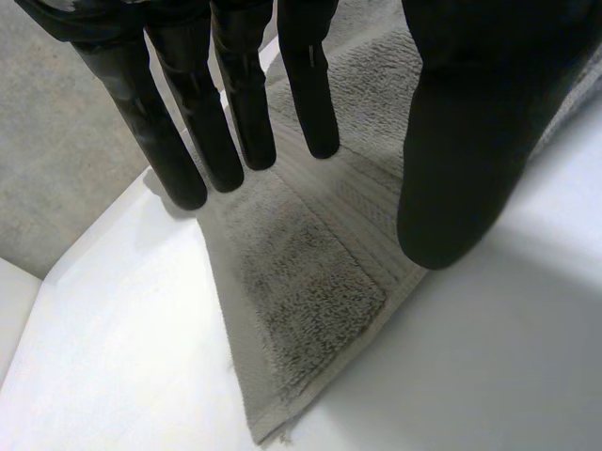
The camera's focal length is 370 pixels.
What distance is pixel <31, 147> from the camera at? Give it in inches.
Pixel <31, 147> sits 22.5 in from the camera.
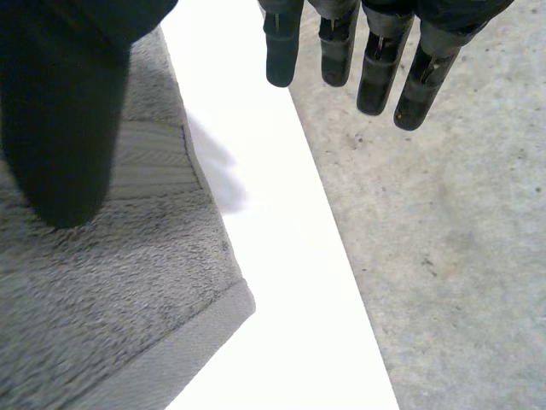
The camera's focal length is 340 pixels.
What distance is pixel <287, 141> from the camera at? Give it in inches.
Pixel <287, 141> sits 17.8 in from the camera.
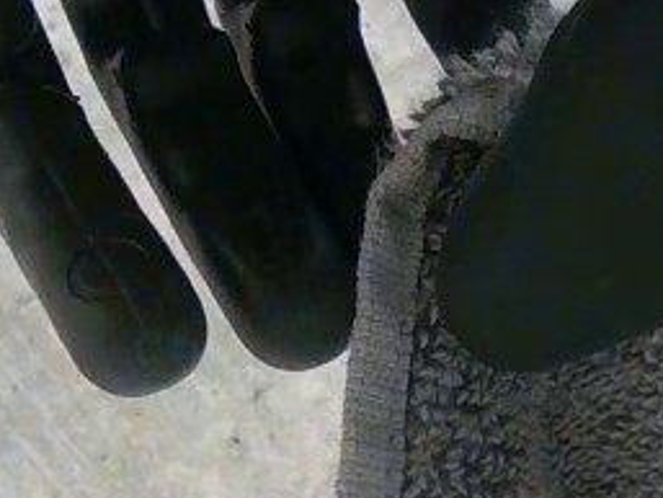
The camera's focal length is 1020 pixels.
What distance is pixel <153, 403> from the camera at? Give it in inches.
Pixel <153, 403> sits 28.1 in from the camera.
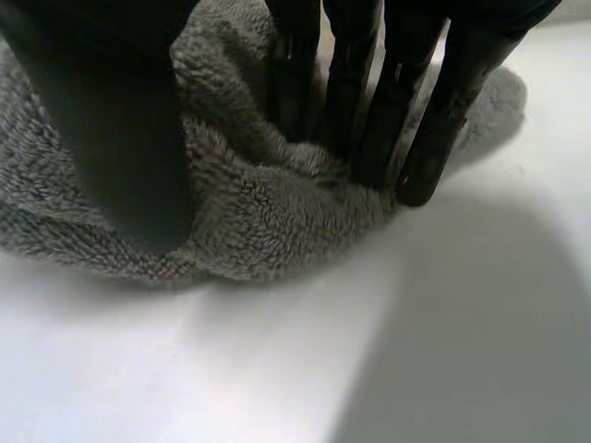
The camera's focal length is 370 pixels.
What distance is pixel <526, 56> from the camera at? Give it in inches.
Pixel <526, 56> sits 19.0 in from the camera.
